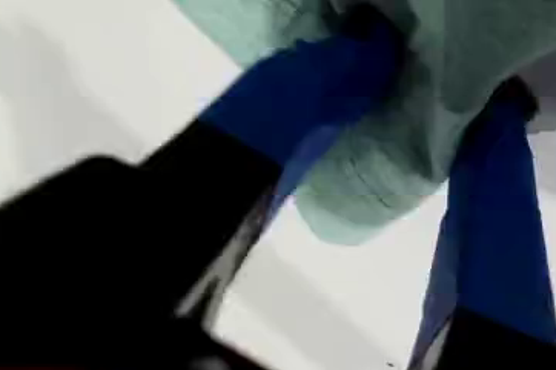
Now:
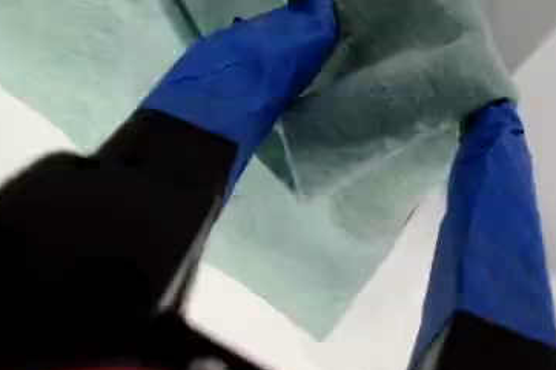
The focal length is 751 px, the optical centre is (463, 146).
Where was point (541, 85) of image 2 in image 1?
out of view
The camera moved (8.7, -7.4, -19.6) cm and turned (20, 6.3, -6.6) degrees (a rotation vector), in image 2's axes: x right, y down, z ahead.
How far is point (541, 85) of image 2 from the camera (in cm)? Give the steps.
In image 1: out of view, so can't triangulate
Depth ≈ 22.1 cm
